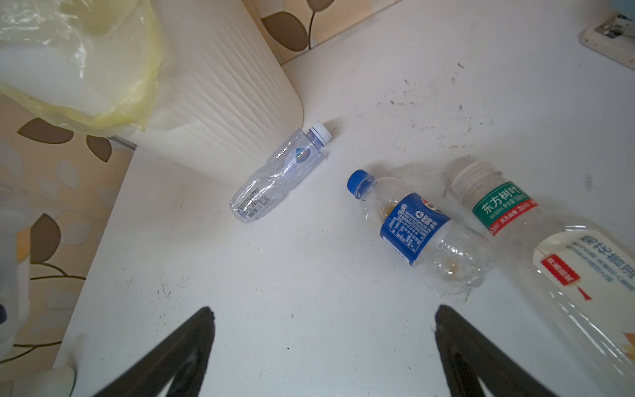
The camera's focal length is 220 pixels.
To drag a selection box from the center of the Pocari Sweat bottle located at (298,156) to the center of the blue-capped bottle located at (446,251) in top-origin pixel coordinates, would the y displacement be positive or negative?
positive
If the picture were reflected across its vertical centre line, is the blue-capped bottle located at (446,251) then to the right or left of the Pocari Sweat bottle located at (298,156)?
left
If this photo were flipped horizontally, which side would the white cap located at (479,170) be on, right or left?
left
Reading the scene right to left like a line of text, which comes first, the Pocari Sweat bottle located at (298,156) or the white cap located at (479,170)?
the white cap
